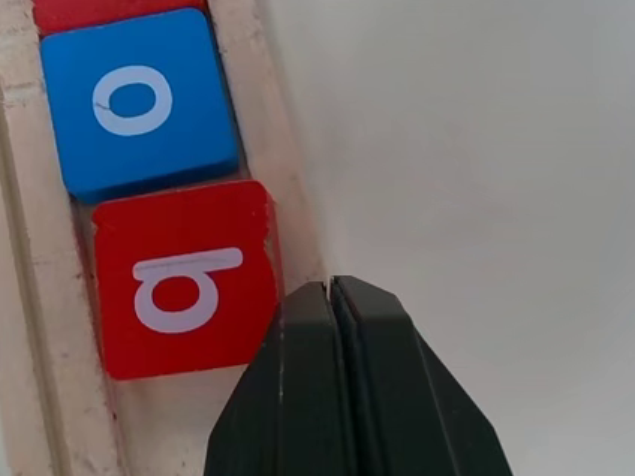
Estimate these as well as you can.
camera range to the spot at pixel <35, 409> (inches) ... 4.0
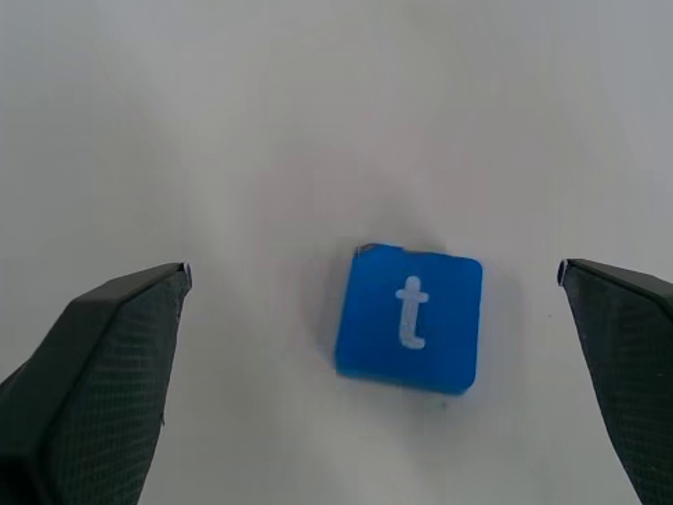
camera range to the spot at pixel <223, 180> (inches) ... 6.4
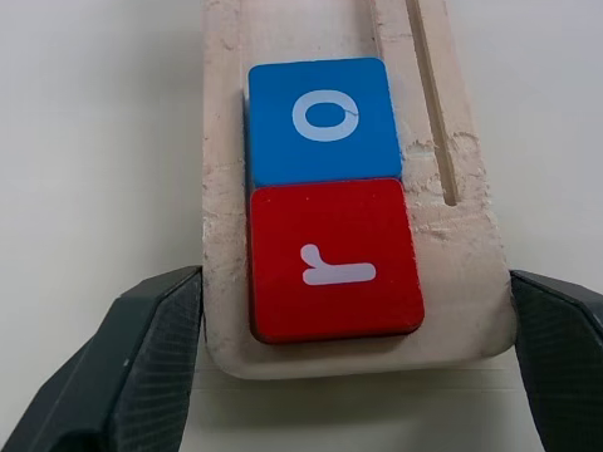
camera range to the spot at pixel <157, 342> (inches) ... 2.8
